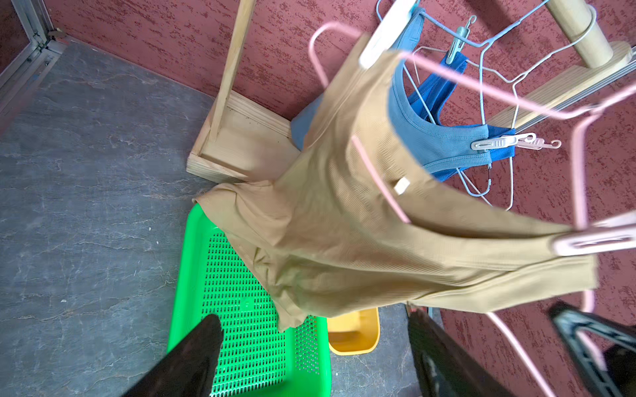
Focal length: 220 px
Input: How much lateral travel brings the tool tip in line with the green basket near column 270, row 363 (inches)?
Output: From here, 4 inches left.
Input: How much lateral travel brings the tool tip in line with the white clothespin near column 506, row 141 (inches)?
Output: From here, 12 inches right.
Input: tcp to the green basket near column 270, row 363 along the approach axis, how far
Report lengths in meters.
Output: Still 0.19 meters.
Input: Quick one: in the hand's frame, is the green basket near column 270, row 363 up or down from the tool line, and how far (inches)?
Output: Move the gripper 15 inches down.
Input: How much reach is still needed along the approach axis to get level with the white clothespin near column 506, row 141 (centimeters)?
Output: 28 centimeters from the fingertips.
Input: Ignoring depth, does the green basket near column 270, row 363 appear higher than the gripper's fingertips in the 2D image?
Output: No.
